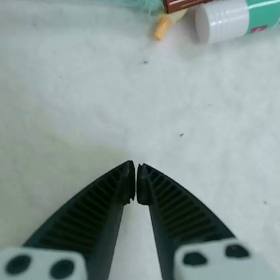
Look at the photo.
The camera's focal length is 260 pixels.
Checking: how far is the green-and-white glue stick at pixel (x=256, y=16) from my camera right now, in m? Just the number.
0.158

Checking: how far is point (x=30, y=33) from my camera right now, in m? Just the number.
0.168

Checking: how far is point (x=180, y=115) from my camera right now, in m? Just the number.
0.164

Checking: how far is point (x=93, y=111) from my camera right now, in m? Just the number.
0.163

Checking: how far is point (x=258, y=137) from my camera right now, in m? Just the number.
0.164

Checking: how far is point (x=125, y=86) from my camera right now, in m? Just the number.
0.165

